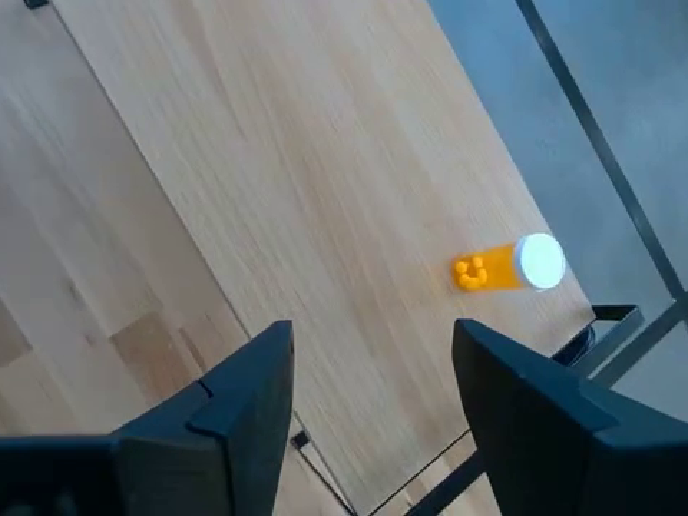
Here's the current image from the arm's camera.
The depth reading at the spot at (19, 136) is 33.0 cm.
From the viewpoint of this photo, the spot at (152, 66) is 22.7 cm away.
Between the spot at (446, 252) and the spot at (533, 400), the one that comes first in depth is the spot at (533, 400).
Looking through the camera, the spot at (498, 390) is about 8.3 cm away.
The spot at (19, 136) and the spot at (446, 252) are 31.3 cm apart.
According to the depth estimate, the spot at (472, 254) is 27.7 cm from the camera.
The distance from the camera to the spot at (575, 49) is 173.4 cm.
